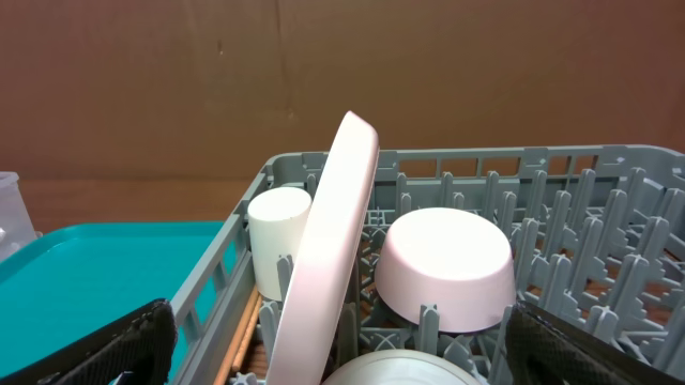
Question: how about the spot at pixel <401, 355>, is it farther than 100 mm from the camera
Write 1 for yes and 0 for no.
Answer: 1

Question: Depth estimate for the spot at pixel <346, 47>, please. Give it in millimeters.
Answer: About 539 mm

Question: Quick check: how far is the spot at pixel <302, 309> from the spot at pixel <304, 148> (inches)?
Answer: About 19.8 in

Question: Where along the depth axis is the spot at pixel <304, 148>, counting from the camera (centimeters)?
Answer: About 62.2 cm

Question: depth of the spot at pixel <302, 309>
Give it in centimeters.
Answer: About 13.6 cm

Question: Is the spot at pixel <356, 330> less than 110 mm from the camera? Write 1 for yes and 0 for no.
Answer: 0

